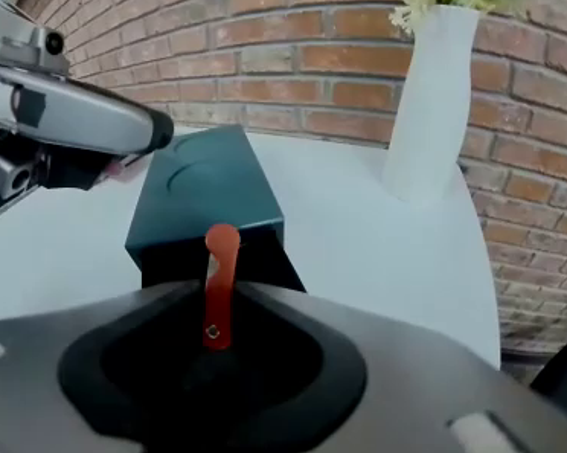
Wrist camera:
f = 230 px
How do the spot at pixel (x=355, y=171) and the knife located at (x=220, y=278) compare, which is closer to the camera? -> The knife located at (x=220, y=278) is closest.
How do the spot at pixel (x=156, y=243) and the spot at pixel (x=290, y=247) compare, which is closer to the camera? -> The spot at pixel (x=156, y=243) is closest.
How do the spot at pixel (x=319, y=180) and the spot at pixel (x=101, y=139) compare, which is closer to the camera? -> The spot at pixel (x=101, y=139) is closest.
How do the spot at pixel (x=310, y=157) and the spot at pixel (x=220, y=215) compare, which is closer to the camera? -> The spot at pixel (x=220, y=215) is closest.
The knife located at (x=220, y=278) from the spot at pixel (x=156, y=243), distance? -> Around 11.2 cm.
